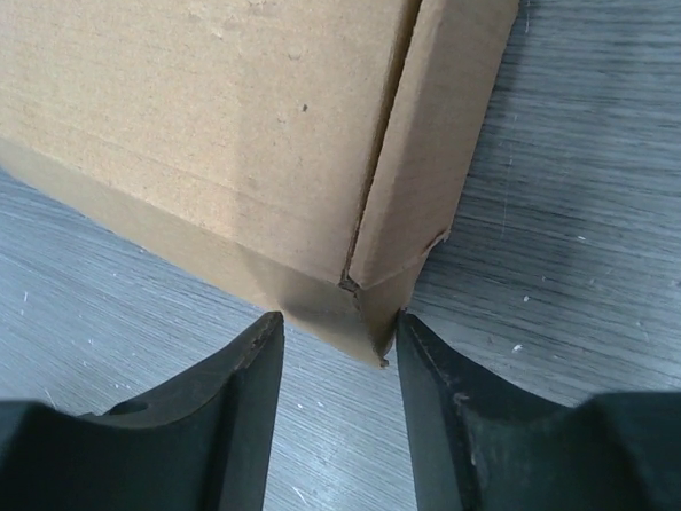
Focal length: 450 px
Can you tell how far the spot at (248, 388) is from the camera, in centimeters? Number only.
9.3
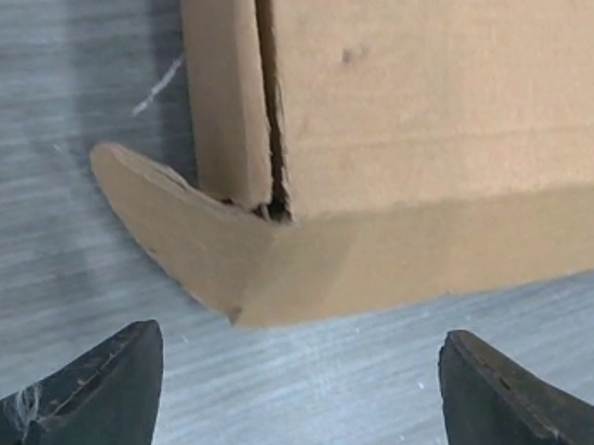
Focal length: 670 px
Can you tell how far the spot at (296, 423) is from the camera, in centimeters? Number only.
23.6
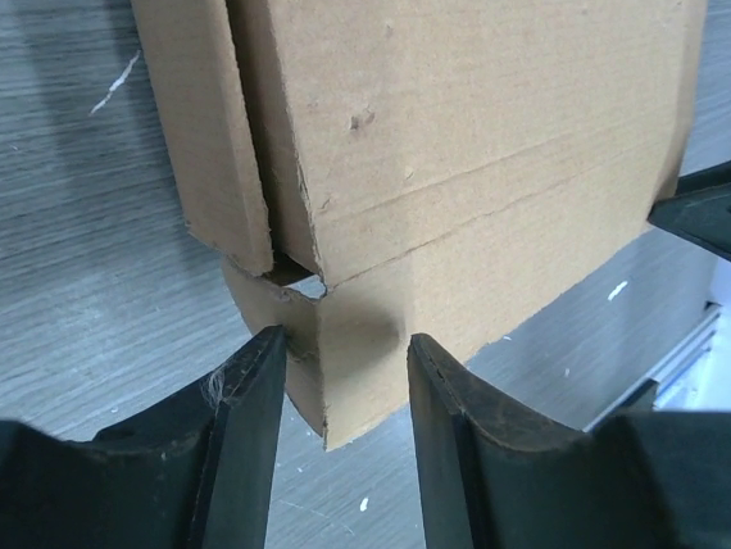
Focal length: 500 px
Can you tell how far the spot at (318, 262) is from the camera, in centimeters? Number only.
12.8
